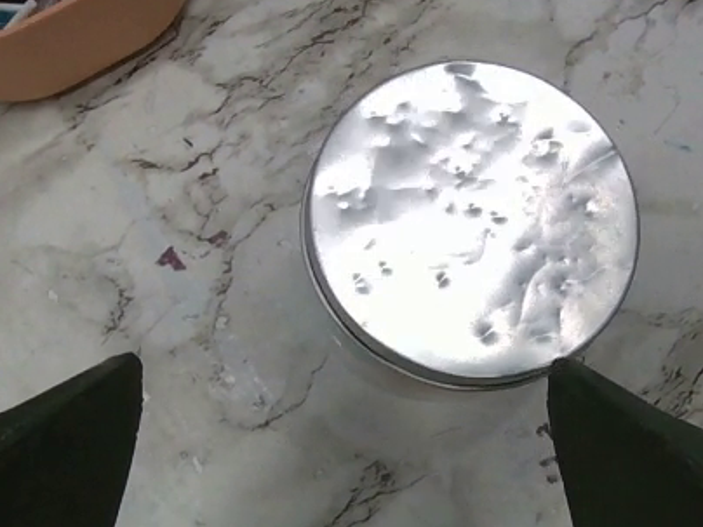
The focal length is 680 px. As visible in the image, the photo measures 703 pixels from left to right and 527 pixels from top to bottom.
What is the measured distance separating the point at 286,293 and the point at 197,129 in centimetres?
6.6

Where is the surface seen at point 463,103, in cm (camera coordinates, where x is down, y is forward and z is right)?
(-4.0, 17.3, 2.8)

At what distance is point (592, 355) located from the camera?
0.729ft

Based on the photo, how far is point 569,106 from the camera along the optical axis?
174 millimetres

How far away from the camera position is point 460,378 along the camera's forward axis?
15.3 cm

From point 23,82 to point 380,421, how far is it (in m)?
0.156

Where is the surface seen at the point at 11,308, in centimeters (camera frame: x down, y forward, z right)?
(1.5, 22.0, -10.9)

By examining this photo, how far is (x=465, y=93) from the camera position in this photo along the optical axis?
174 mm

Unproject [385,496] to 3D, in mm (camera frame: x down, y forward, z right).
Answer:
(72, 209, 11)

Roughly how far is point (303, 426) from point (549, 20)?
0.173 metres

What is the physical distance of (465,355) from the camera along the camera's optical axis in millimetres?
154

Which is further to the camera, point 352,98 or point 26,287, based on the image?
point 352,98

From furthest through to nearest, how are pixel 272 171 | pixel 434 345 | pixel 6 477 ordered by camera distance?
pixel 272 171
pixel 434 345
pixel 6 477

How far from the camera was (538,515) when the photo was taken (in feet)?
0.684

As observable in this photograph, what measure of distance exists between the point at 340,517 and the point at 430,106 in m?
0.125

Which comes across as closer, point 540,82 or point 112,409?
point 112,409

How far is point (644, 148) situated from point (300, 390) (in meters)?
0.149

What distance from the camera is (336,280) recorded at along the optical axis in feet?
0.521

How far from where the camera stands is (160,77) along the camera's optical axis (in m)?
0.243

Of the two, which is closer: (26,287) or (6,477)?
(6,477)

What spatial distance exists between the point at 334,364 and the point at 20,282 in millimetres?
105

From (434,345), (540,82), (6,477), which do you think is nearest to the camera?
(6,477)

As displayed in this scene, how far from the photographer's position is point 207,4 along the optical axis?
0.823ft
